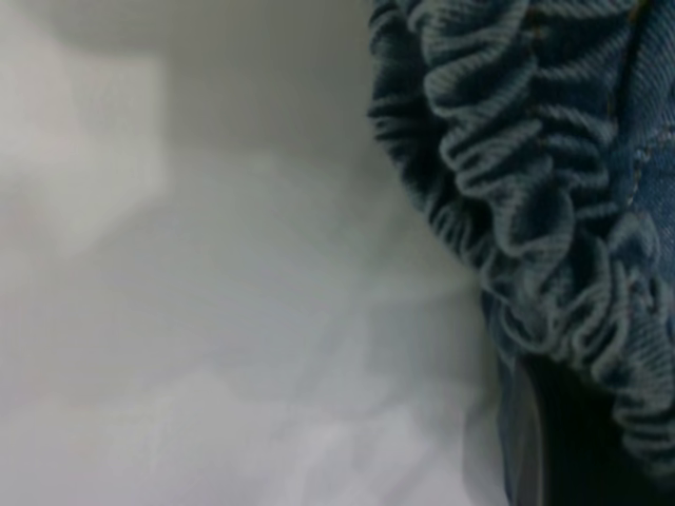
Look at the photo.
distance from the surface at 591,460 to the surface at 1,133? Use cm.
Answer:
12cm
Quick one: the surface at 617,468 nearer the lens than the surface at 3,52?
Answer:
Yes
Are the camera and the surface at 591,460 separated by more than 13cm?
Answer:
No
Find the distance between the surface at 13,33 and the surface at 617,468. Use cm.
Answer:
13cm
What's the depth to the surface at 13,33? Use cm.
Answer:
13cm
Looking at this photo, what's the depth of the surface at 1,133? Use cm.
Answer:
13cm
